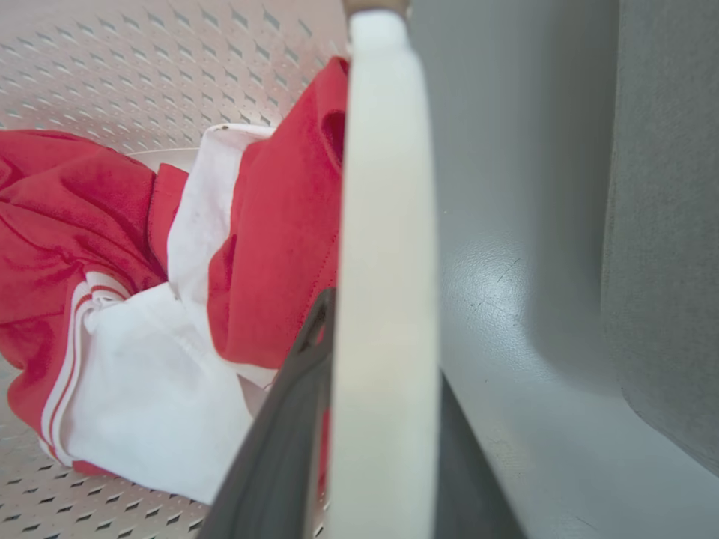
At what distance from the camera does the spot at column 197, row 486 appear, in centimetres? Roughly is fine. Don't use digits. Answer: Fourteen centimetres.
At what distance from the camera does the spot at column 15, row 147 appear, in centimetres? Roughly is fine. Don't use digits. Answer: Seventeen centimetres.
At what distance from the camera does the spot at column 259, row 348 appear, in centimetres? Roughly is fine. Don't use digits. Answer: Twelve centimetres.
At what distance from the camera does the spot at column 85, row 380 appear, in centimetres? Roughly is fine. Don't use digits. Answer: Fifteen centimetres.
At what distance from the camera does the spot at column 81, row 421 appear, in centimetres? Roughly is fine. Don't use digits. Answer: Fifteen centimetres.
At what distance from the camera does the spot at column 82, row 242 appear, in centimetres? Roughly is fine. Don't use digits. Answer: Seventeen centimetres.
The spot at column 256, row 343 — depth, in centimetres? Roughly is fine. Don't use digits. Answer: Twelve centimetres.
